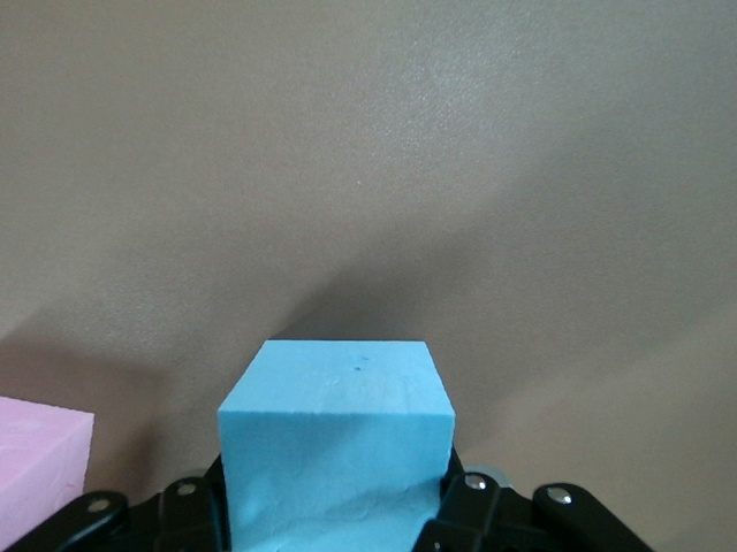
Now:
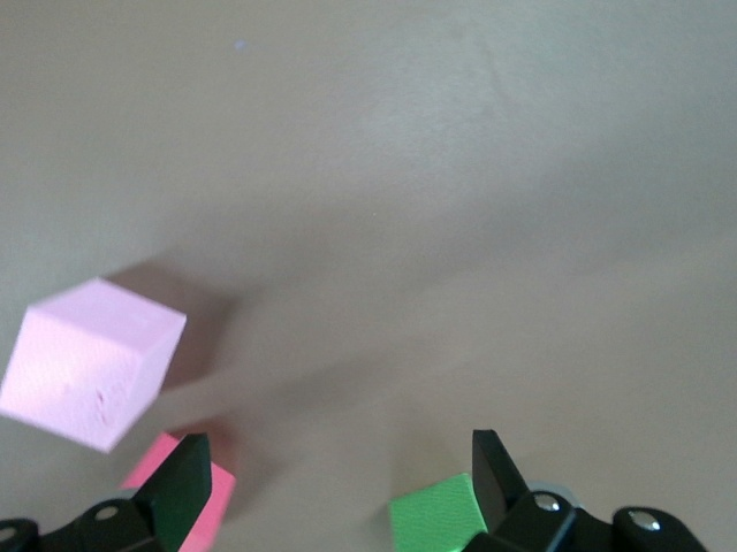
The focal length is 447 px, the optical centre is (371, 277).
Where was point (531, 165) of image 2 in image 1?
[603, 44]
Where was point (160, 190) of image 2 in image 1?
[1, 219]
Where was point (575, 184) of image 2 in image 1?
[685, 61]
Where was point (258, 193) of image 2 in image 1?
[160, 191]
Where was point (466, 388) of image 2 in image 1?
[569, 438]
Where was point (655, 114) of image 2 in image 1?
out of view
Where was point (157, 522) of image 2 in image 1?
on the gripper
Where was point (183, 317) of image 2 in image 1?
[86, 417]
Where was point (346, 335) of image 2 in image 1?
hidden
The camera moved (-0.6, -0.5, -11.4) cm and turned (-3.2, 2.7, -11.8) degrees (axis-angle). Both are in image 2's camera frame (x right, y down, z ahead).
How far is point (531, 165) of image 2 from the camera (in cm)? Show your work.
In image 1: (603, 44)
Lens distortion: small
Without the rotation = (603, 44) rotated by (3.2, -2.7, 11.8) degrees = (628, 69)
Disparity in x = 628 - 531 = 97 px
Pixels from centre = 628 - 371 = 257 px
Depth = (focal length * move right - pixels from centre * move ahead) / disparity = (447 * (-0.6) - 257 * (-11.4)) / 97 = (-268.2 - (-2929.8)) / 97 = 2661.6 / 97 = 27.4 cm
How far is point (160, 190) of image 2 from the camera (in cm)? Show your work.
In image 1: (1, 219)
Lens distortion: small
Without the rotation = (1, 219) rotated by (3.2, -2.7, 11.8) degrees = (-18, 109)
Disparity in x = -18 - 160 = -178 px
Pixels from centre = -18 - 371 = -389 px
Depth = (focal length * move right - pixels from centre * move ahead) / disparity = (447 * (-0.6) - (-389) * (-11.4)) / (-178) = (-268.2 - 4434.6) / (-178) = -4702.8 / (-178) = 26.4 cm
